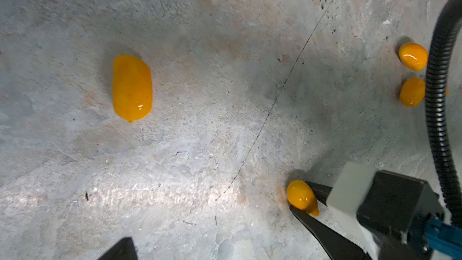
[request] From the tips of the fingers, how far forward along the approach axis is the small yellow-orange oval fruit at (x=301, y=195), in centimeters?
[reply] 11.0 centimeters.
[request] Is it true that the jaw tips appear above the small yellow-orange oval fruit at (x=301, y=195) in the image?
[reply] No.
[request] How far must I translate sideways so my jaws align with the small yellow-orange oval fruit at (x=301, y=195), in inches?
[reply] Right by 1.6 inches.
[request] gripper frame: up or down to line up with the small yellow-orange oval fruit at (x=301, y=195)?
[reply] Down.
